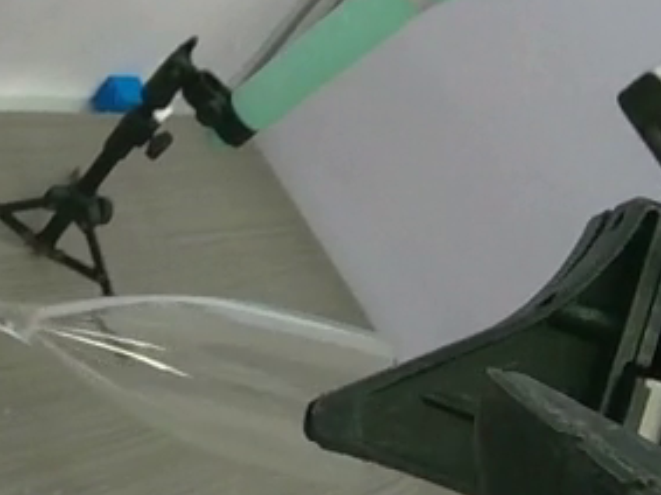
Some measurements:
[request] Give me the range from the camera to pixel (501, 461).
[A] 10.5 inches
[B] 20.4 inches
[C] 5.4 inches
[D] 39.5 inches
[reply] [C]
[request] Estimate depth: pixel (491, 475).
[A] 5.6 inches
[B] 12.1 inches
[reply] [A]
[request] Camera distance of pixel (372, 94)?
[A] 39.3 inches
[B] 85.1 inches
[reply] [A]
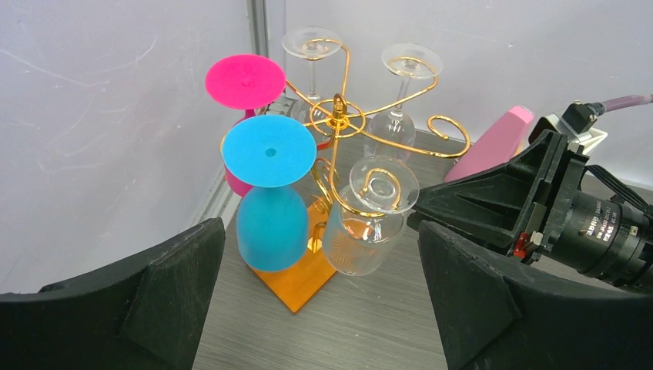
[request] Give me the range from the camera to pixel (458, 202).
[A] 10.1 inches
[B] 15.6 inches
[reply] [A]
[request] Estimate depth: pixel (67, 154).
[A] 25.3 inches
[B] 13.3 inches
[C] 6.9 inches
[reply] [B]
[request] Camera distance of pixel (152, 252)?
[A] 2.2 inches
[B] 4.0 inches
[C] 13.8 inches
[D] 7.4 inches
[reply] [B]
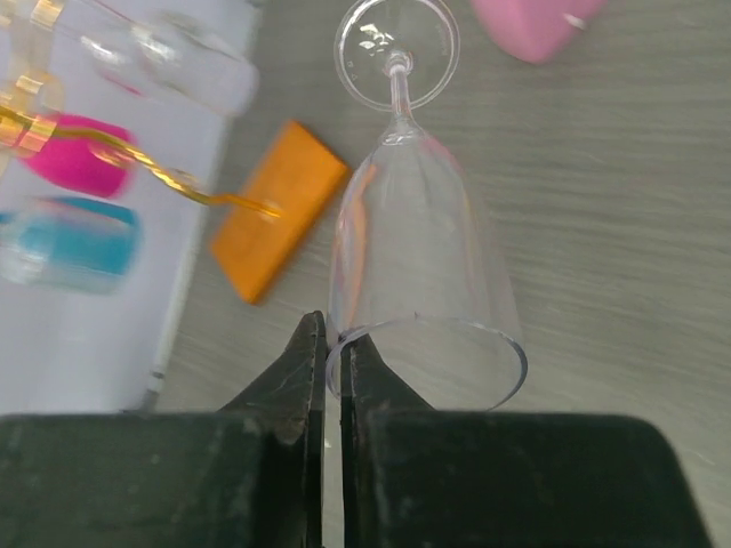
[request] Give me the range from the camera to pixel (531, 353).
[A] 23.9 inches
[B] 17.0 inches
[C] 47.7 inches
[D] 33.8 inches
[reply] [B]
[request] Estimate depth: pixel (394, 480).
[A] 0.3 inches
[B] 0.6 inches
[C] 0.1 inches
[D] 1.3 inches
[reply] [D]
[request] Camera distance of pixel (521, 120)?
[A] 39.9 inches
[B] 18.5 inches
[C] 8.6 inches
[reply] [B]
